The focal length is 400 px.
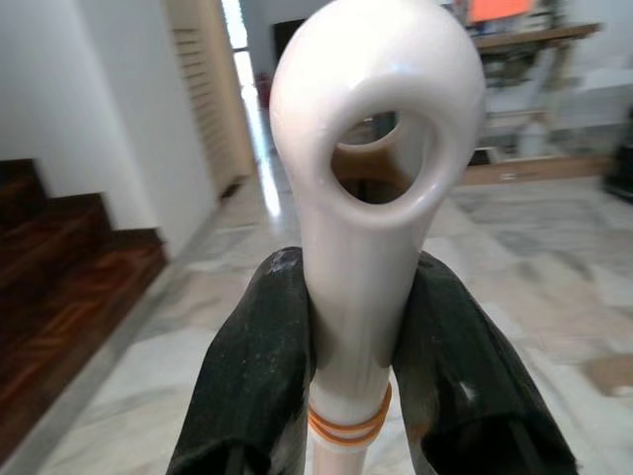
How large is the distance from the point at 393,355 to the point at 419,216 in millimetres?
36

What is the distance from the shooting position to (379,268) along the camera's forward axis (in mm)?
67

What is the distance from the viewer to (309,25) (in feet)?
0.205

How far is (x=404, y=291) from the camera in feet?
0.238

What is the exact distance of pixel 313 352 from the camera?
82 millimetres

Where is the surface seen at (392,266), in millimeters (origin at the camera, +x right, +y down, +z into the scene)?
(12, 5, 67)

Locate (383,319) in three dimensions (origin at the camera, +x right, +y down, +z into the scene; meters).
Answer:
(0.012, 0.015, 0.076)

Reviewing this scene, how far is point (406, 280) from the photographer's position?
0.071 meters

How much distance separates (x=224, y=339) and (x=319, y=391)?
0.030 m

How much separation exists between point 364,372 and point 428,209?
0.042 m

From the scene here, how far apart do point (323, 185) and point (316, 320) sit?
31mm

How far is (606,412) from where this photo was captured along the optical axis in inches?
36.77

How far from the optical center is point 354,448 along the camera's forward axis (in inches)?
4.48

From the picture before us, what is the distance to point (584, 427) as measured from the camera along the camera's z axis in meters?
0.917

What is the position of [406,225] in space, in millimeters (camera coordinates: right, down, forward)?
(14, -2, 63)

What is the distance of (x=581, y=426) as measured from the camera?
3.019 ft
